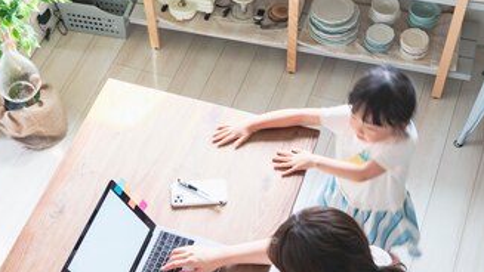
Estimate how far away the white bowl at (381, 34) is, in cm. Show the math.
Endpoints: (364, 34), (395, 34)
Real size ≈ 12.6 cm
Size in the image = 395 - 364 = 31 px
Focal length ≈ 720 px
Distance = focal length · real size / size in the image = 720 · 12.6 / 31 = 292.6 cm
